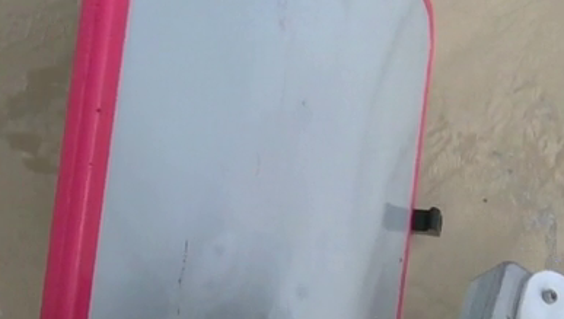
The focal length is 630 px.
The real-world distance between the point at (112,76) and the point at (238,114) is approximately 4.1 cm.
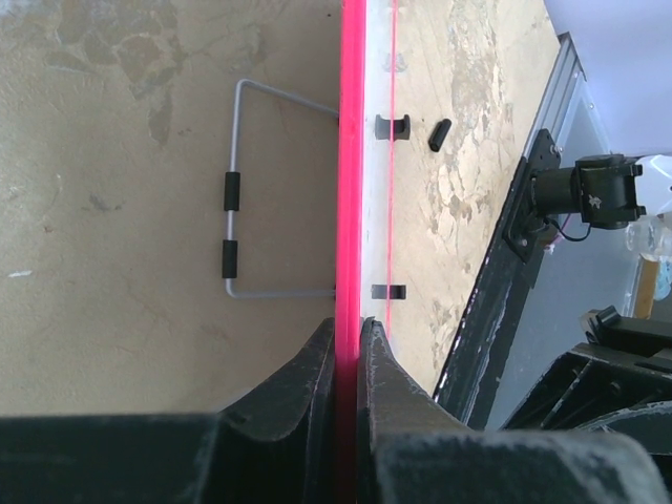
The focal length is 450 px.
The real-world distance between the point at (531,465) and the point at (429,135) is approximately 47.6 cm.
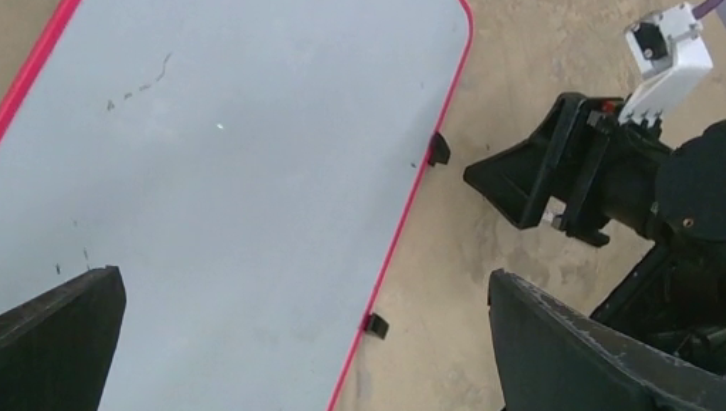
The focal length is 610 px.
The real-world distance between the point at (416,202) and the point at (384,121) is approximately 10.3 cm.
